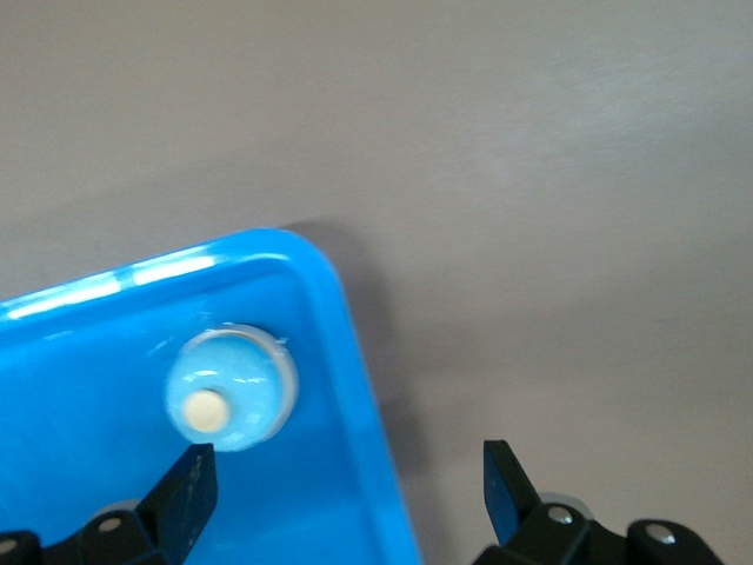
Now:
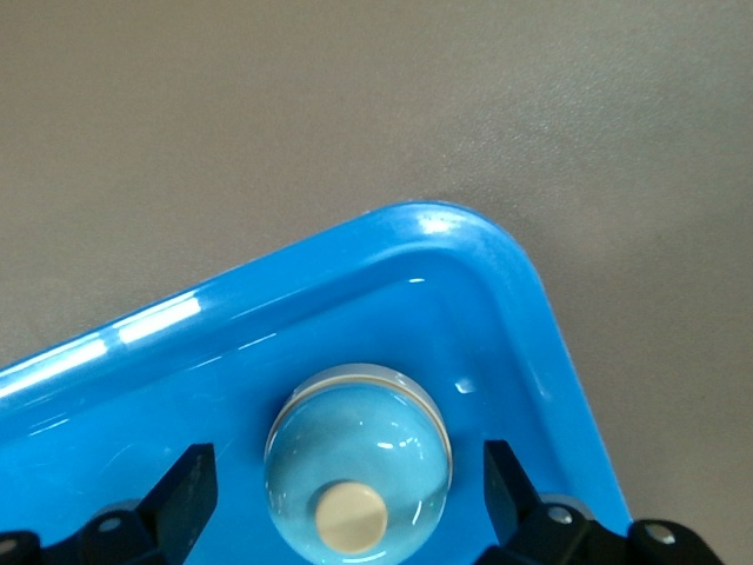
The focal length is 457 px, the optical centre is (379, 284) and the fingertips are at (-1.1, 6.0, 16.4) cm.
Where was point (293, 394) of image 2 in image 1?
[198, 335]
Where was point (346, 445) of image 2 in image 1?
[217, 371]
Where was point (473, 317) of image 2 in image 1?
[304, 307]
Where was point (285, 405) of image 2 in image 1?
[192, 341]
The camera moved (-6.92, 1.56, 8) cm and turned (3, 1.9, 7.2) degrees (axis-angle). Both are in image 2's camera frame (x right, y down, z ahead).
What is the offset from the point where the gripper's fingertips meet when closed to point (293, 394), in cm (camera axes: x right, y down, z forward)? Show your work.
In image 1: (198, 335)
Lens distortion: small
Corrected for the turn = (198, 335) rotated by (-3, -1.9, -7.2) degrees = (188, 384)
Shift in x = 188 - 293 = -105 px
Pixels from centre = 188 - 379 = -191 px
Depth = (focal length × move right - pixels from centre × move ahead) / shift = (457 × (-6.92) - (-191) × 8) / (-105) = (-3162.44 - (-1528)) / (-105) = -1634.44 / (-105) = 15.6 cm
Right of the camera = (x - centre x) × depth / focal length = (293 - 379) × 15.6 / 457 = -2.9 cm
Down from the camera = (y - centre y) × depth / focal length = (394 - 284) × 15.6 / 457 = 3.8 cm
Offset = (right, down, depth) - fingertips = (-2.9, 3.8, 15.6) - (-1.1, 6.0, 16.4) = (-1.8, -2.2, -0.8) cm
Between the fingers? no
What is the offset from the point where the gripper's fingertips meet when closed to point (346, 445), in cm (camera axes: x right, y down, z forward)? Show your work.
In image 1: (217, 371)
Lens distortion: small
Corrected for the turn = (217, 371) rotated by (-3, -1.9, -7.2) degrees = (212, 418)
Shift in x = 212 - 346 = -134 px
Pixels from centre = 212 - 379 = -167 px
Depth = (focal length × move right - pixels from centre × move ahead) / shift = (457 × (-6.92) - (-167) × 8) / (-134) = (-3162.44 - (-1336)) / (-134) = -1826.44 / (-134) = 13.6 cm
Right of the camera = (x - centre x) × depth / focal length = (346 - 379) × 13.6 / 457 = -1.0 cm
Down from the camera = (y - centre y) × depth / focal length = (445 - 284) × 13.6 / 457 = 4.8 cm
Offset = (right, down, depth) - fingertips = (-1.0, 4.8, 13.6) - (-1.1, 6.0, 16.4) = (0.1, -1.2, -2.8) cm
Between the fingers? maybe
